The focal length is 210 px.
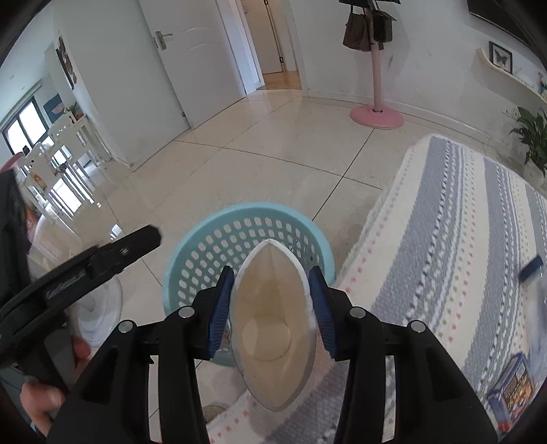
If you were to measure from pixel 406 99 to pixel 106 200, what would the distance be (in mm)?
2453

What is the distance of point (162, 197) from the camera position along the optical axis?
110.4 cm

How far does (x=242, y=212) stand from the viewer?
1.252 feet

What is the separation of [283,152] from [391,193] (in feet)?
2.967

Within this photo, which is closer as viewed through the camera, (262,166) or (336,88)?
(262,166)

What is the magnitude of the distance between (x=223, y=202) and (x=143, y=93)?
1.303 m

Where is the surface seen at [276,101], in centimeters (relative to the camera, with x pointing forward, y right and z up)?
(169.0, 2.9, 109.8)

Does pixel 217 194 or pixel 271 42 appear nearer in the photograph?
pixel 217 194

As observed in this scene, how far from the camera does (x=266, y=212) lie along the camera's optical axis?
376 millimetres

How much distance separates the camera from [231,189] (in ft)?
3.225

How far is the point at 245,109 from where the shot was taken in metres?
1.725

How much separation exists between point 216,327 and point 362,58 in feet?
5.538

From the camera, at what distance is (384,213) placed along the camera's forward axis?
0.239 metres

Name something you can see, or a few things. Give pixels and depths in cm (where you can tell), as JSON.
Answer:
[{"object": "blue cap", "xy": [532, 270]}, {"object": "blue box", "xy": [513, 389]}, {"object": "orange paper cup", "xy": [270, 327]}, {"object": "basket", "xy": [297, 222], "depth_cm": 34.4}]

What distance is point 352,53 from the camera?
1.070 meters

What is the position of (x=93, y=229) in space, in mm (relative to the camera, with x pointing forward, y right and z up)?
(1147, -1339, -57)

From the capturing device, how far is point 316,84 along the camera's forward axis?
1473 millimetres
